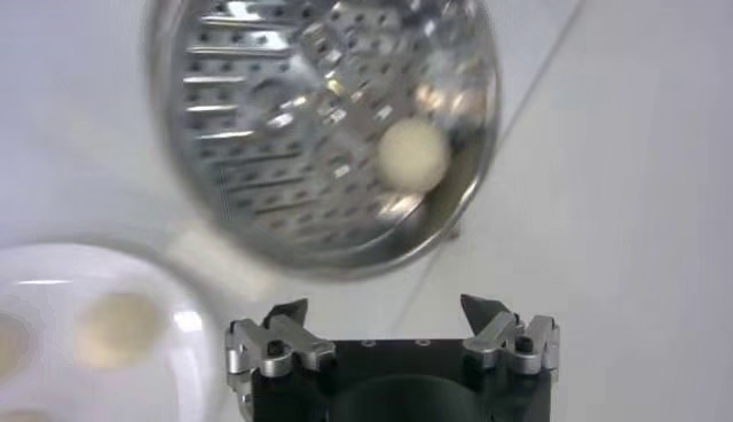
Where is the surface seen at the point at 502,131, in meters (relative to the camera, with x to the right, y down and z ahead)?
(0.227, -0.148, 0.643)

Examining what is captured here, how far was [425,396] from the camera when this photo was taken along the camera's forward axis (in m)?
0.134

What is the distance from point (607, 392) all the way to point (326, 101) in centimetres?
87.2

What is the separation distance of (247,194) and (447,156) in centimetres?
19.4

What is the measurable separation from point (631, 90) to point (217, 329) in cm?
89.7

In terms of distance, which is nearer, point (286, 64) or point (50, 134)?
point (286, 64)

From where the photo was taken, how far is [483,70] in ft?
1.182

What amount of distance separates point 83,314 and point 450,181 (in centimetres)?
41.7

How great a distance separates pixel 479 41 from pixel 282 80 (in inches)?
7.30

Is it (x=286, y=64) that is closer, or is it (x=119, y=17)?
(x=286, y=64)

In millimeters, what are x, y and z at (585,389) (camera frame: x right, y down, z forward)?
(455, 359, 786)

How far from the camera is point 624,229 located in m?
0.805

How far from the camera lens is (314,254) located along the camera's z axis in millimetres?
361

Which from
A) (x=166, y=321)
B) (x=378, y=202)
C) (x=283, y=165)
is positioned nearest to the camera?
(x=283, y=165)

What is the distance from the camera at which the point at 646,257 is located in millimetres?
833

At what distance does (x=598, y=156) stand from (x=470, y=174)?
535mm

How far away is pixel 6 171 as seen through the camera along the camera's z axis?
1.209 ft

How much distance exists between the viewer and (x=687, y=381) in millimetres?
955

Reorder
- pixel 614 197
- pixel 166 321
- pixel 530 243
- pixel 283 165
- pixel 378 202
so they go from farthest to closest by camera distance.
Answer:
pixel 614 197, pixel 530 243, pixel 166 321, pixel 378 202, pixel 283 165

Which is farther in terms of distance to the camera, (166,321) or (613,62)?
(613,62)

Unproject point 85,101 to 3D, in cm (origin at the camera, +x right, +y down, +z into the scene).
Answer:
(-29.7, -12.2, 39.0)

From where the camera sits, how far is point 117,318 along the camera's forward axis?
16.44 inches

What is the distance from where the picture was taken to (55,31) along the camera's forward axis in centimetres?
37.4
